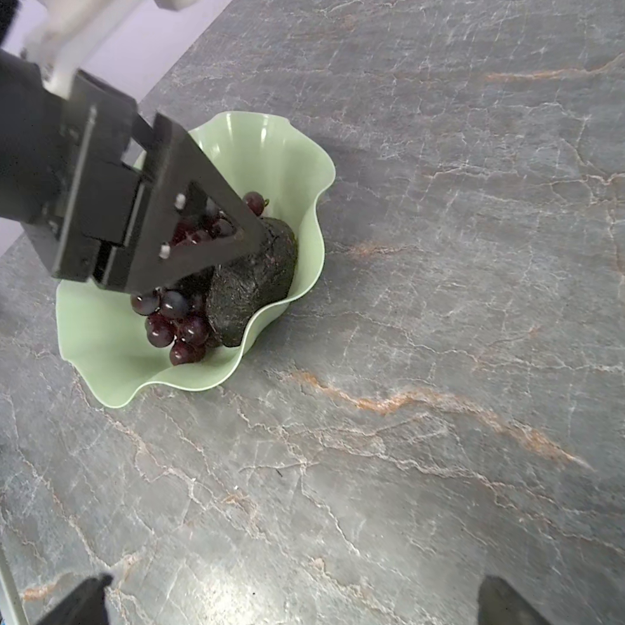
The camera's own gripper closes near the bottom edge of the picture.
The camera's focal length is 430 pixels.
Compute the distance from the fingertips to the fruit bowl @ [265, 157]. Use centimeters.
Roughly 30.5 centimetres.
